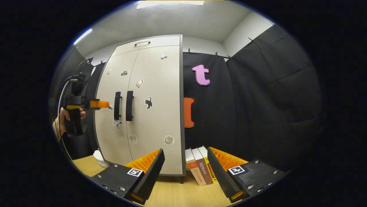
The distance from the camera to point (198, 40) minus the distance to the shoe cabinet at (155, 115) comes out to 106 cm.
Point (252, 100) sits 67 cm from the camera.
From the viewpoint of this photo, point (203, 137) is 87 cm away.
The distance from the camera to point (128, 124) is 36 cm.
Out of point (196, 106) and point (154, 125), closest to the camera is point (154, 125).
